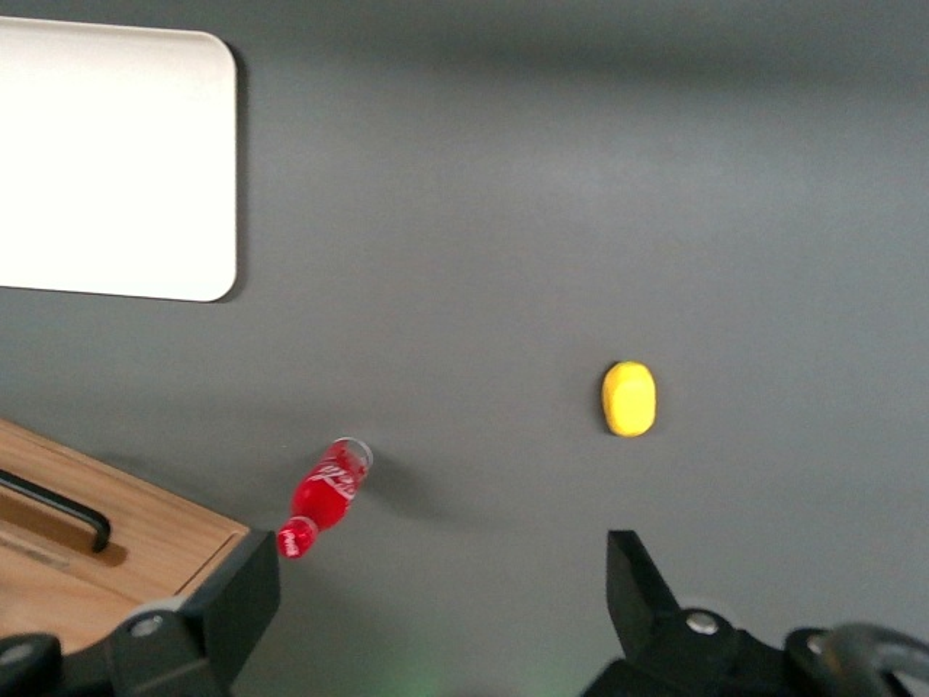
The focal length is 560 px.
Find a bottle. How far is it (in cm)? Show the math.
Location: (327, 490)
Opposite edges: (301, 484), (344, 513)
Apparent span = √((344 − 301)² + (513 − 484)²) = 52 px
Actual span ≈ 4.8 cm
Depth = focal length × actual span / apparent span = 560 × 4.8 / 52 = 51.7 cm
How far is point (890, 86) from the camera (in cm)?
55.1
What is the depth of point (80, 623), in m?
0.440
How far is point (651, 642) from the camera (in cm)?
9.5
